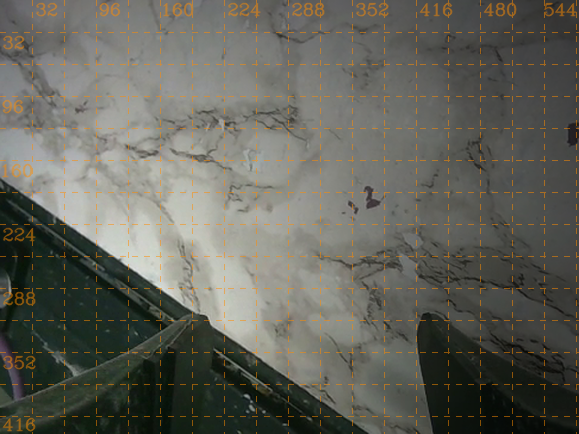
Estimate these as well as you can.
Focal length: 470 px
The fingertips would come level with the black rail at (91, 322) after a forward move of nine centimetres.
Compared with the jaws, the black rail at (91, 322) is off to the left.
